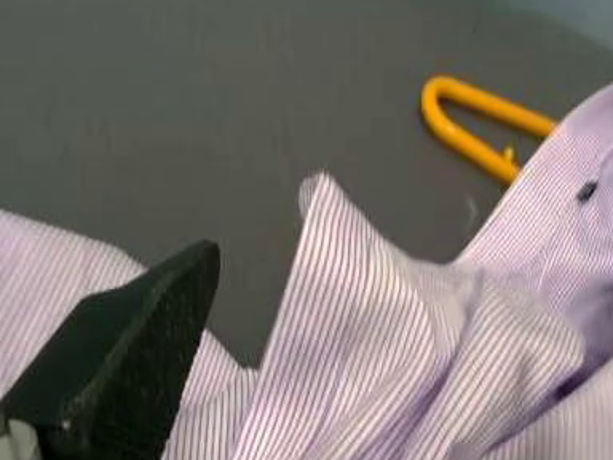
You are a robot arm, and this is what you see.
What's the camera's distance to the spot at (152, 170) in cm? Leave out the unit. 26.8
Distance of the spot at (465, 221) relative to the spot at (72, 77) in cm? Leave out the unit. 22.1
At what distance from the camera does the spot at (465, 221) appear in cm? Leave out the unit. 28.9
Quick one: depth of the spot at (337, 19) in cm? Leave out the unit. 38.7
